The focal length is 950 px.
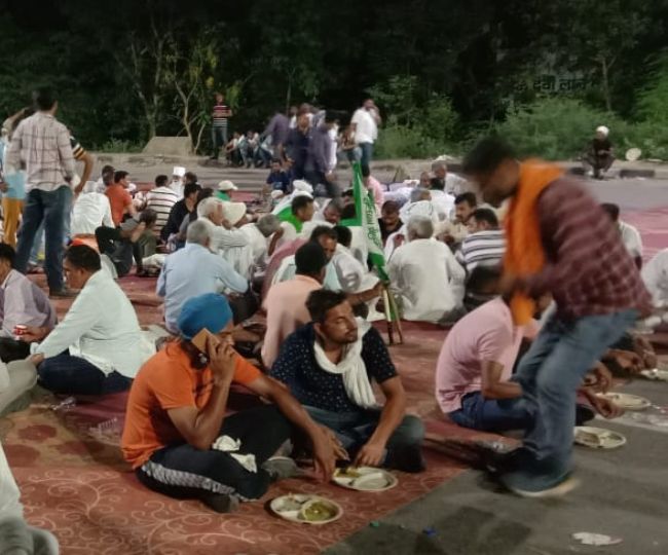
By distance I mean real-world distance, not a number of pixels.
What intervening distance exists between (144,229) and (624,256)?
6.68 metres

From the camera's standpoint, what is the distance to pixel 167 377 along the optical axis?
3.84 meters

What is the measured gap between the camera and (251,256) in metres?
7.80

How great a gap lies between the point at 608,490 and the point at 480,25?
24.0 m

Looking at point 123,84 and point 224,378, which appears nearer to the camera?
point 224,378

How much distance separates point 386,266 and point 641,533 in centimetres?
412

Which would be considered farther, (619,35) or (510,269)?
(619,35)

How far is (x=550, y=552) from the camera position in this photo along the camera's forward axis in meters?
3.56

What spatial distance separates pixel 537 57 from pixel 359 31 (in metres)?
5.18

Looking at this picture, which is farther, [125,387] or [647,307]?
[125,387]

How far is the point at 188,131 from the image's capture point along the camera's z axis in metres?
26.0

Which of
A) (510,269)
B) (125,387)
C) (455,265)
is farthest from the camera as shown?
(455,265)

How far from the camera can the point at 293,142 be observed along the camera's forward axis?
12.7 m

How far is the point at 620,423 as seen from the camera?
5.07m

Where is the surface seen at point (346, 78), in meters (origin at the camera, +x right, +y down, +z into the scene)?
(0.38, -5.83, 27.88)

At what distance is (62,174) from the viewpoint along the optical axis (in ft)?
25.9

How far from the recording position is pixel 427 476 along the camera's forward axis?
4305 millimetres

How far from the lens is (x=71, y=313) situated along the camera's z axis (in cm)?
514

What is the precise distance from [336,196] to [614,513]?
8559 millimetres

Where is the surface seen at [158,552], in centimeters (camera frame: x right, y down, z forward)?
(-65, 102, 354)

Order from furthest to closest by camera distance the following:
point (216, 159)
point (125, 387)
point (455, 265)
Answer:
point (216, 159) → point (455, 265) → point (125, 387)

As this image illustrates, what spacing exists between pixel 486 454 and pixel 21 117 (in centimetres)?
601

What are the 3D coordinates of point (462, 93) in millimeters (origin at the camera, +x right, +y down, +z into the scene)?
(3713, -5310, 27359)
